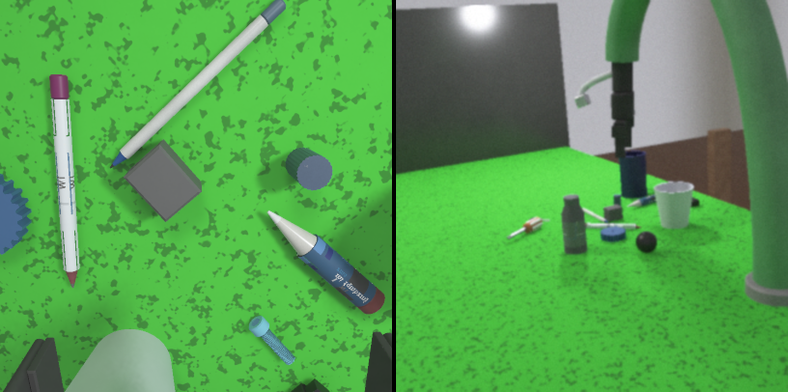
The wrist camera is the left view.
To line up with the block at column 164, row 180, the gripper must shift left.
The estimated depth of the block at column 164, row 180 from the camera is 218mm.
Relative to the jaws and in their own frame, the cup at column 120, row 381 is 46mm to the left, 75mm down and 76mm forward.
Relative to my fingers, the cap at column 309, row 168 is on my right.
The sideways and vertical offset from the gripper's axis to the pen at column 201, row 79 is 5mm to the left and 75mm up.
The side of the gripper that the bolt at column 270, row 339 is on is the right.
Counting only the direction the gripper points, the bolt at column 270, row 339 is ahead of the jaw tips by 131mm.
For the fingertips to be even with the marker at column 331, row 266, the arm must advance 125mm.
